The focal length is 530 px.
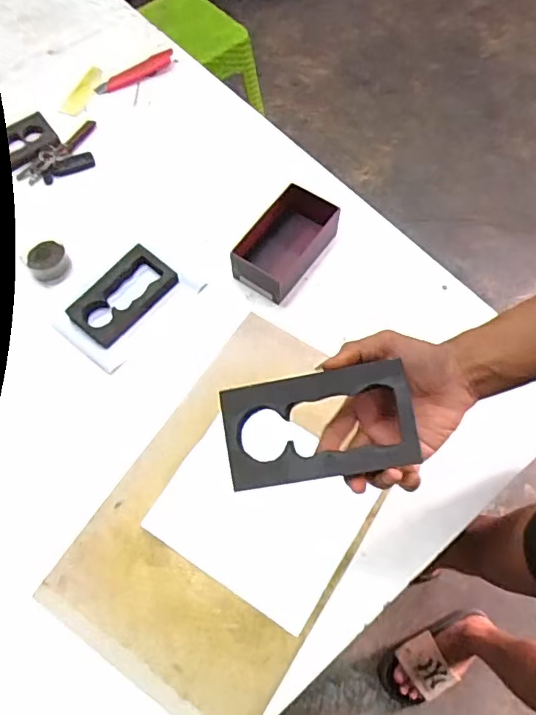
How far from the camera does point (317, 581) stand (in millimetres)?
620

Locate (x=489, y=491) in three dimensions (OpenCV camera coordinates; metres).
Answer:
(0.271, 0.165, 0.653)

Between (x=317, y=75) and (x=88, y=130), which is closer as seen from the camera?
(x=88, y=130)

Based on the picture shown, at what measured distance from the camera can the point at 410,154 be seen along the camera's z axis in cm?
179.3

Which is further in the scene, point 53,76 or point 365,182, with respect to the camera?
point 365,182

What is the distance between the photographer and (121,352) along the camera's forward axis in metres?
0.757

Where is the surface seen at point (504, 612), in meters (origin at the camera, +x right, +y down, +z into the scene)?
(0.543, 0.585, 1.226)

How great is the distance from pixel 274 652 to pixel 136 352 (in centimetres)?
42.2

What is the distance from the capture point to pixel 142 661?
59.0 centimetres

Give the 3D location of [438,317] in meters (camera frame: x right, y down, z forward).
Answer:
(0.247, -0.058, 0.770)

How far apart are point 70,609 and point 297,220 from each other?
601 millimetres

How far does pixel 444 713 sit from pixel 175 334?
3.400 ft

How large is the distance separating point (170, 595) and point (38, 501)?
0.226m

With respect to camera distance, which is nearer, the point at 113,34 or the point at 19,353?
the point at 19,353

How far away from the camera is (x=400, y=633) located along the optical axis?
1.250 m

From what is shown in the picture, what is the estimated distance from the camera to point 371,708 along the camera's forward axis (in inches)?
46.10

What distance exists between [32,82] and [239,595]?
3.405ft

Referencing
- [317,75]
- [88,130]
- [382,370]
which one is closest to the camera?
[382,370]

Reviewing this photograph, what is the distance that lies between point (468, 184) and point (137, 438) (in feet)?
4.888

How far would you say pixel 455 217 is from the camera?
5.695 feet

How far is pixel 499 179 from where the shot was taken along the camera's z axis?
176.2cm

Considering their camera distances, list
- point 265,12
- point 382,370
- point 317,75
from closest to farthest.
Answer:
point 382,370 → point 317,75 → point 265,12

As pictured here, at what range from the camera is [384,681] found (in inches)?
45.35
